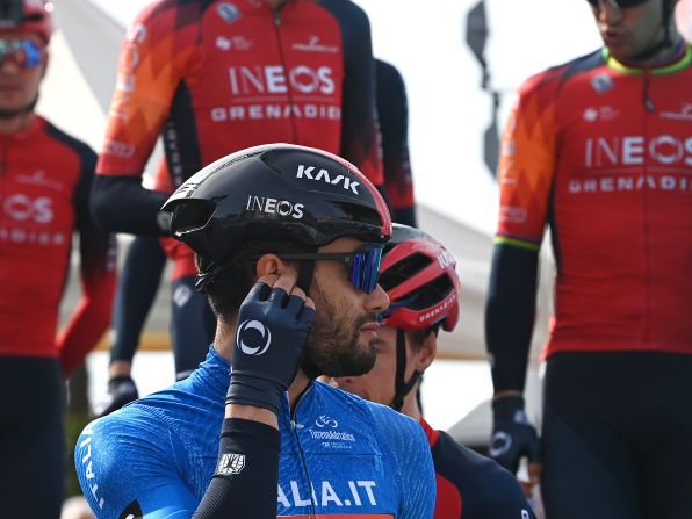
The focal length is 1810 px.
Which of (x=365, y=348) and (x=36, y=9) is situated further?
(x=36, y=9)

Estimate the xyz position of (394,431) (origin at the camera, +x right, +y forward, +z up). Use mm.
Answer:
(82, 3088, -293)

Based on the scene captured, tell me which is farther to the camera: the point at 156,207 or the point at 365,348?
the point at 156,207

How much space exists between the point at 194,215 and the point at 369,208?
0.93 ft

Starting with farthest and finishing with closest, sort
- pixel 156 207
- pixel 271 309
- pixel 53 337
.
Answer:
pixel 53 337
pixel 156 207
pixel 271 309

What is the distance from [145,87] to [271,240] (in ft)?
7.92

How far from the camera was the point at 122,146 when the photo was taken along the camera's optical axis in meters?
5.14

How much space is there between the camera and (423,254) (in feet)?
13.8

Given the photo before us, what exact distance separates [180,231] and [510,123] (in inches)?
115

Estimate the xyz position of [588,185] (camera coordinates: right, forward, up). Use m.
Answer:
(0.74, 5.53, 0.23)

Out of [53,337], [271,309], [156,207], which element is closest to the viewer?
[271,309]

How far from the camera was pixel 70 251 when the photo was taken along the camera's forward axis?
682cm

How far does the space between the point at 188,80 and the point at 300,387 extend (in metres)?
2.34

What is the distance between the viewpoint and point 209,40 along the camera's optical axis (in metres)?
5.17

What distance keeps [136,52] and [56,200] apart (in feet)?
5.41

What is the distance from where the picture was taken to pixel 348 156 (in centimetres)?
527

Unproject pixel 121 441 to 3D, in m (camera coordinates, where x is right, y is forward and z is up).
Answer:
(-0.35, 2.83, -0.29)

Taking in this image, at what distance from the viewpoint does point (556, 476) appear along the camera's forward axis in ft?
17.4

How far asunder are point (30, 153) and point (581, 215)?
230 centimetres

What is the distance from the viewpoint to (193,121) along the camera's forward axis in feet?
17.0

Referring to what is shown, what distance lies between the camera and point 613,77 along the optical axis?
5597mm

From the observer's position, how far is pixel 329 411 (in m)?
3.03
